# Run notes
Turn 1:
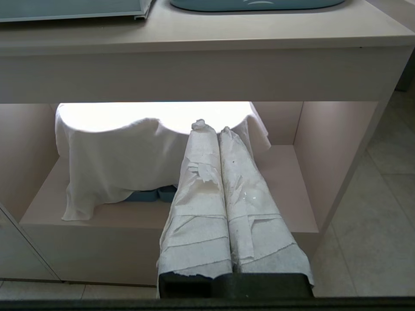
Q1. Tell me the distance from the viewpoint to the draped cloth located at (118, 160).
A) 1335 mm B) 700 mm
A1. B

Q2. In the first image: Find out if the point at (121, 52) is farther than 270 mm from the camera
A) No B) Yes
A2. B

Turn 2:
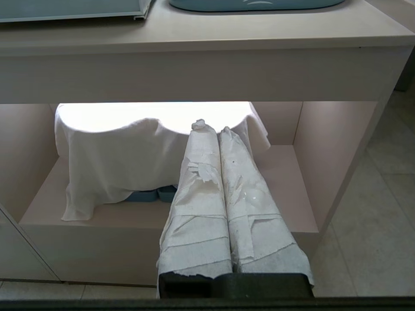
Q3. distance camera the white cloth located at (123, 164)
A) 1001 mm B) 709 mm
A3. B

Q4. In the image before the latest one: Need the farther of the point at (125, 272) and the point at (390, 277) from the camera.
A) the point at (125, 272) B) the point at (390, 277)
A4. B

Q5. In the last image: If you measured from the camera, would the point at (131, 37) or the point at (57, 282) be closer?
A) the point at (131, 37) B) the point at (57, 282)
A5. A

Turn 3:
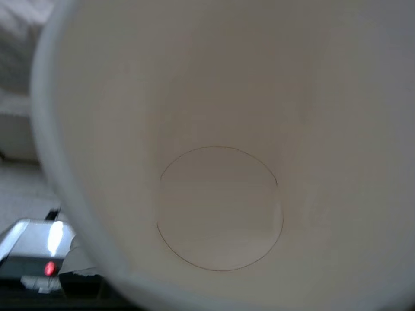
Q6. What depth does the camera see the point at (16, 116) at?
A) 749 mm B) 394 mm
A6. A

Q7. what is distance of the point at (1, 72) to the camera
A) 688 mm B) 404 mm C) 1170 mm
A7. A

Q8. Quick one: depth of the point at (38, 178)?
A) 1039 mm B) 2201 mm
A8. A

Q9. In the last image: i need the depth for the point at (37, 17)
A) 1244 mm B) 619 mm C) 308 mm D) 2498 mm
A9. B

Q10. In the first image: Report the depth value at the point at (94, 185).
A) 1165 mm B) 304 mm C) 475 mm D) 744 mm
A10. D

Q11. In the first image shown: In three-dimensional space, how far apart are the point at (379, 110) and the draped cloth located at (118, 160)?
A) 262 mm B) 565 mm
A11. B

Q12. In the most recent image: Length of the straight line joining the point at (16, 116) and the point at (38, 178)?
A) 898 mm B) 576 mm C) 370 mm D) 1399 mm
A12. C

